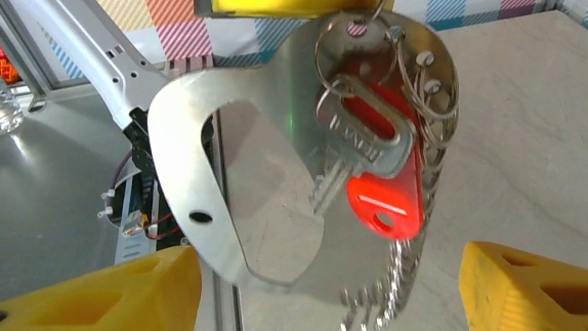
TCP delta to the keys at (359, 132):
Right 0 inches; up 1 inch; forward 0 inches.
